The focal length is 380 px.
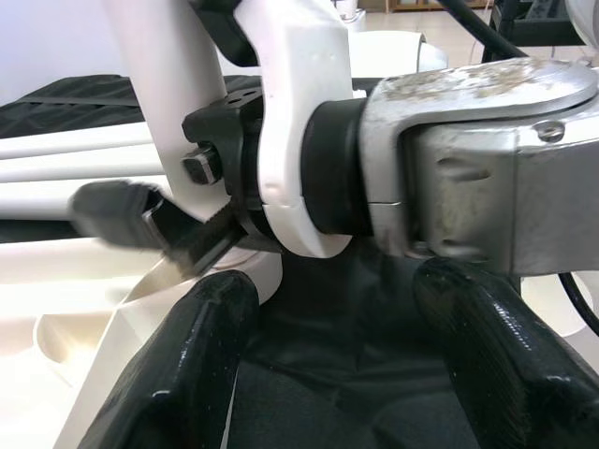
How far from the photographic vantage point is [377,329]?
191 mm

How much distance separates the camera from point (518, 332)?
6.3cm

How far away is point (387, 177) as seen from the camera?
9.5 centimetres

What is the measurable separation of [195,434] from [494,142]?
0.080m

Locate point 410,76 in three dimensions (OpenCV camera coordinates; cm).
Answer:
(2.9, -4.1, 10.4)

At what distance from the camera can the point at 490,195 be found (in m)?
0.085

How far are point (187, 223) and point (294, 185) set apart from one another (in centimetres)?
4.3

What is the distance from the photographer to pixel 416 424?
0.507 ft

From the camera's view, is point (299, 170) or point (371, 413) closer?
point (299, 170)

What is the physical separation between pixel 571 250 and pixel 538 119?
0.032 m

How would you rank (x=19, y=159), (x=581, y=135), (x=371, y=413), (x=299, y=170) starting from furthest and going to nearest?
(x=19, y=159) > (x=371, y=413) > (x=299, y=170) > (x=581, y=135)

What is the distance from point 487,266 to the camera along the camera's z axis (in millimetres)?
95

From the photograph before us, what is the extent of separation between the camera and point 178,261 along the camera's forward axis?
117mm

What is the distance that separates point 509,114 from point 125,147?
286mm

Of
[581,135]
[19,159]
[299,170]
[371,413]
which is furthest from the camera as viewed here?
[19,159]

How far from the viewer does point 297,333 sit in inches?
7.63

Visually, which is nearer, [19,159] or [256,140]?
[256,140]

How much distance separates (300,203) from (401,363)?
109mm

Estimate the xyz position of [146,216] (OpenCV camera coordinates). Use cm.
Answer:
(-4.7, -0.2, 11.3)

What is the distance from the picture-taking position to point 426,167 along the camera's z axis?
9.1 cm

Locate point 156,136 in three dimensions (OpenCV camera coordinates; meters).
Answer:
(-0.059, -0.035, 0.152)

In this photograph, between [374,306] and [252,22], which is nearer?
[252,22]

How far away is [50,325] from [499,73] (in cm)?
21.4
